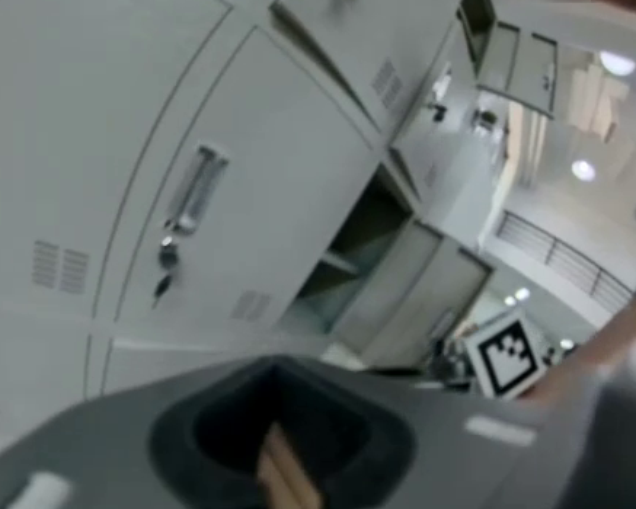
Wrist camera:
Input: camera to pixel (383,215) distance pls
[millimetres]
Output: about 676 mm
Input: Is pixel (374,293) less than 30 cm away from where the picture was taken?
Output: nope
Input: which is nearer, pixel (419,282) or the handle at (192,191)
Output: the handle at (192,191)
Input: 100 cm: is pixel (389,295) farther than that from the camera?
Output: nope
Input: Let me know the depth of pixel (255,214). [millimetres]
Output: about 283 mm
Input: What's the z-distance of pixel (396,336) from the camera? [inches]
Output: about 22.8 in
